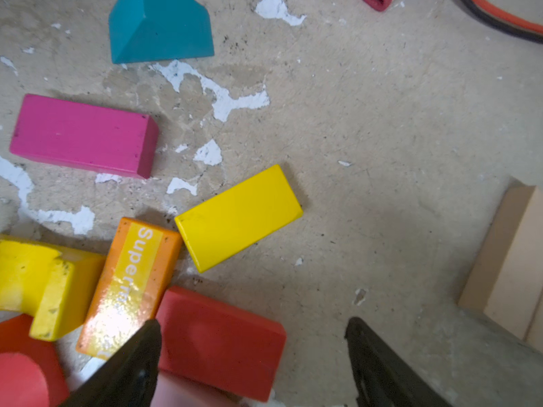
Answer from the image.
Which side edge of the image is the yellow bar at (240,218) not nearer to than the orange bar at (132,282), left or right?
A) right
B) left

B)

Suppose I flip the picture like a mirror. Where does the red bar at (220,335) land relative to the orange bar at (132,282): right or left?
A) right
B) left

B)

